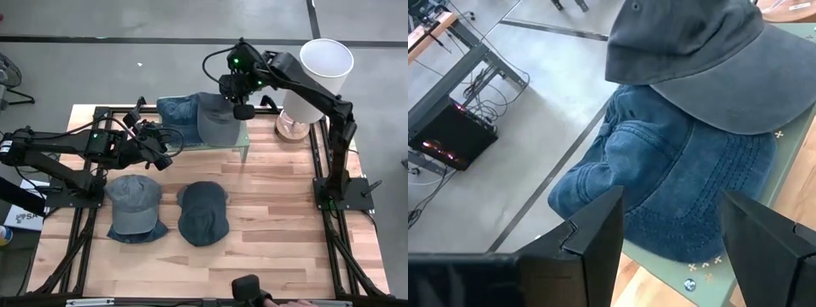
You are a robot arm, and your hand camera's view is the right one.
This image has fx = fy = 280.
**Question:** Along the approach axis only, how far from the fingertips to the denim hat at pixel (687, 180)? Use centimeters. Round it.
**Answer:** 11

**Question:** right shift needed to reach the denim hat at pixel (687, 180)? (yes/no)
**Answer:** Yes

